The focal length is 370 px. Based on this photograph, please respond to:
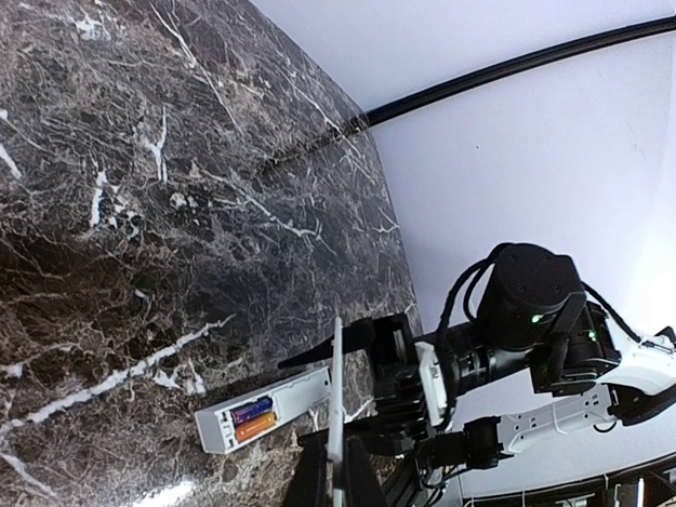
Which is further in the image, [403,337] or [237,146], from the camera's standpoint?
[237,146]

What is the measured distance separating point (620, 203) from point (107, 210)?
91.5cm

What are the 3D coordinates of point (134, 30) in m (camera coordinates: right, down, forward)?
(-0.172, -0.191, 0.244)

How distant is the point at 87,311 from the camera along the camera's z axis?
0.170 m

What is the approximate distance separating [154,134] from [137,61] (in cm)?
7.1

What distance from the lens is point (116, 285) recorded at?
0.631 ft

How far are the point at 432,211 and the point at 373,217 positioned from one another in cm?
25.9

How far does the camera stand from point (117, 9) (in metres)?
0.228

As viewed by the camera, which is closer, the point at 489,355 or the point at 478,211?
the point at 489,355

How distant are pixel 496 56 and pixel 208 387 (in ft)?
3.039

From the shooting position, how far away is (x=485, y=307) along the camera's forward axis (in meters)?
0.253

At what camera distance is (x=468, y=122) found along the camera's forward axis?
2.795 ft

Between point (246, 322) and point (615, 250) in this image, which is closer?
point (246, 322)

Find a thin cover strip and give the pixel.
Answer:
(335, 373)

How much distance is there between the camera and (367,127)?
0.839 metres

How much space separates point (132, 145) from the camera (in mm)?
227

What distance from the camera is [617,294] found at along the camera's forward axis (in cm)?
65.8

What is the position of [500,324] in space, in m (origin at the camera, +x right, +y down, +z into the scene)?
(0.113, 0.049, 0.239)
